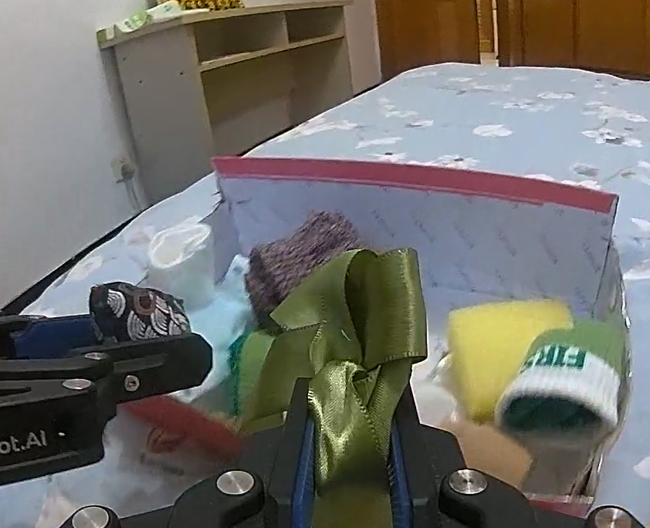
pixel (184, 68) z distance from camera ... 131 centimetres
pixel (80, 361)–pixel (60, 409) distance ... 3 centimetres
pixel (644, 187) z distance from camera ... 41 centimetres
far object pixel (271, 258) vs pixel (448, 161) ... Pixel (448, 161)
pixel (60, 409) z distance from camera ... 9 centimetres
